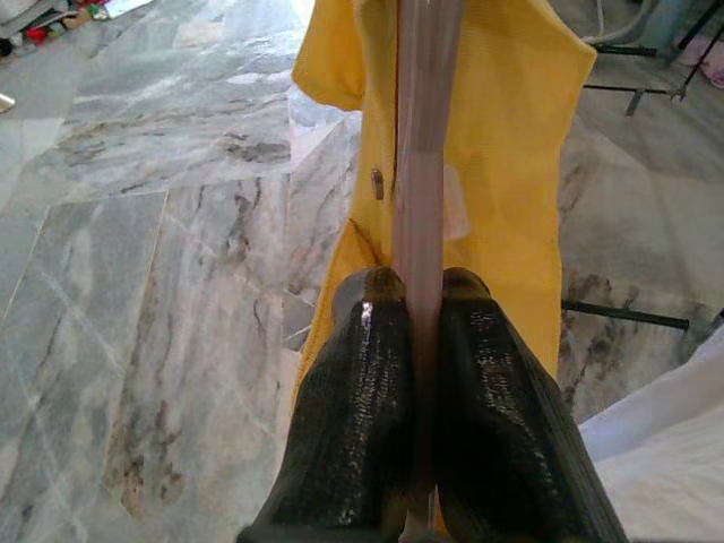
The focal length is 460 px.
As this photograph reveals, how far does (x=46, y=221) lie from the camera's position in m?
1.104

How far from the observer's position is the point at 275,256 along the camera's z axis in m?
1.018

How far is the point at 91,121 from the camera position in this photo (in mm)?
1277

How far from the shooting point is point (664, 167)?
104.6 centimetres

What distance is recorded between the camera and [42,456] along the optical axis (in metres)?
0.828

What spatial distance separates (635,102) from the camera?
1153 millimetres

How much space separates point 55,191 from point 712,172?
156.9cm

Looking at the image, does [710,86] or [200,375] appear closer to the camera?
[200,375]

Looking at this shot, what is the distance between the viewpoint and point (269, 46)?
4.595 feet

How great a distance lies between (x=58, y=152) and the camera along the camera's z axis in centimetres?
122.2

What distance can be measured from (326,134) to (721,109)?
97.9 cm

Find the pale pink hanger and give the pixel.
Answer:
(421, 148)

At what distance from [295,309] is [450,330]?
2.939 ft

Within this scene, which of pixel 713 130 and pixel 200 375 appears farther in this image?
pixel 713 130

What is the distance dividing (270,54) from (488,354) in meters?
1.499

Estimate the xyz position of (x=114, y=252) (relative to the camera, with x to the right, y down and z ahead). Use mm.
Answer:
(-564, -32, 1044)

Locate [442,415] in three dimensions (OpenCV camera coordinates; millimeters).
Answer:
(12, 22, 68)

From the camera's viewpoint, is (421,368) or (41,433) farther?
(41,433)
